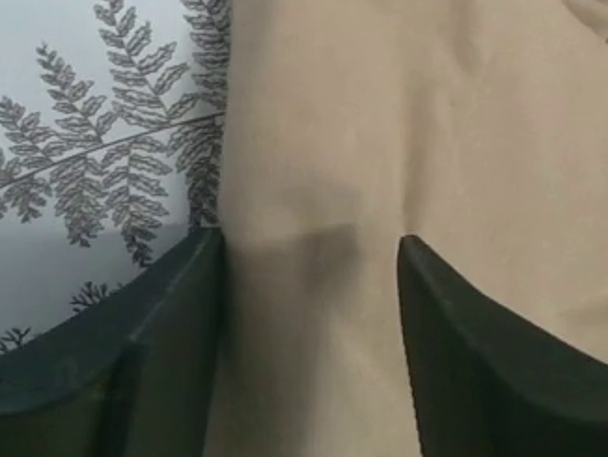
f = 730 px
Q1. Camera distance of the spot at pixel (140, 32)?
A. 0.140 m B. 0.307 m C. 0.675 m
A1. A.

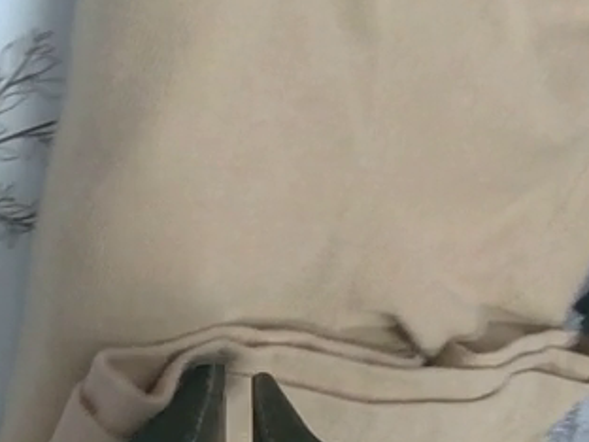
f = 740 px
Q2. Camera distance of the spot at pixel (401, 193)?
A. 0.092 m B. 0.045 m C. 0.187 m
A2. C.

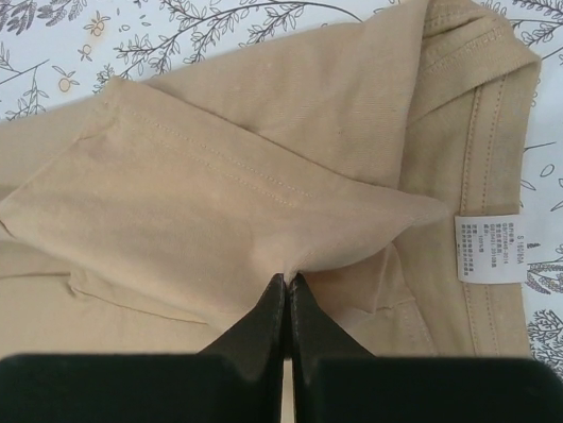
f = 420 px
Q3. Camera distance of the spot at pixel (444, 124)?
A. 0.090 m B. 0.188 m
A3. B.

